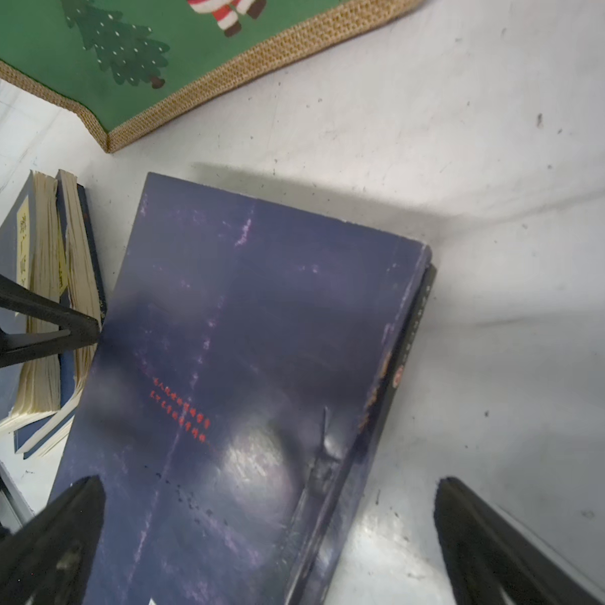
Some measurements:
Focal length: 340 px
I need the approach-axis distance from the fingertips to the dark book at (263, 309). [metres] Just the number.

0.057

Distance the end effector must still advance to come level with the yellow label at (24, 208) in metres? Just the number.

0.224

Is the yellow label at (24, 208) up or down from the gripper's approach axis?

up

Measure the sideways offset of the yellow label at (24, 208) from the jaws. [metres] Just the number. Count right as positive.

-0.207

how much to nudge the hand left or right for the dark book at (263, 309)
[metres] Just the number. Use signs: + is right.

-0.003

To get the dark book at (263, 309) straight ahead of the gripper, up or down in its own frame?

up

